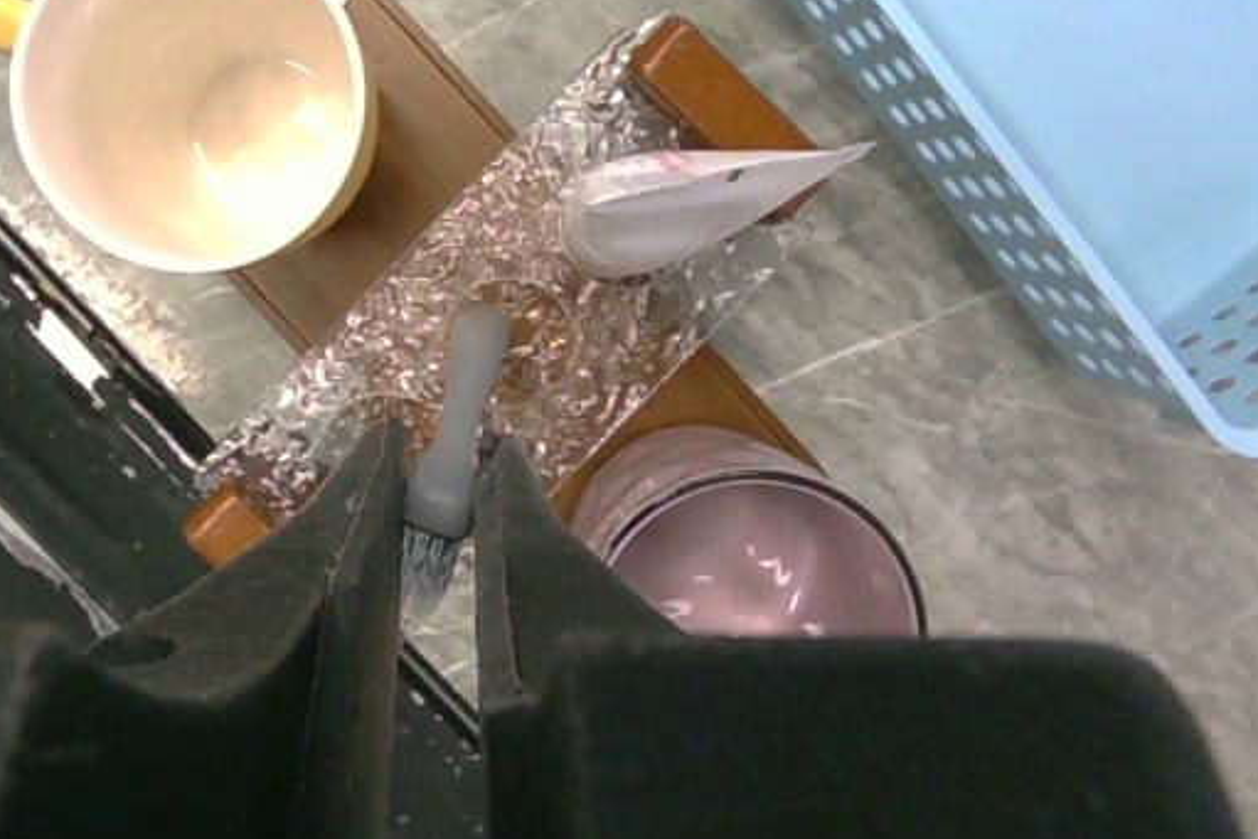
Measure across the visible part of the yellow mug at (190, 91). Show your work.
Real size ≈ 9.2 cm
Edges: (15, 134), (360, 51)
Size in pixels = √((360 − 15)² + (134 − 51)²) = 355 px
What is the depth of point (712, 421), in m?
0.350
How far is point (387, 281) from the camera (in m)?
0.291
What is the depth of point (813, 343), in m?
0.377
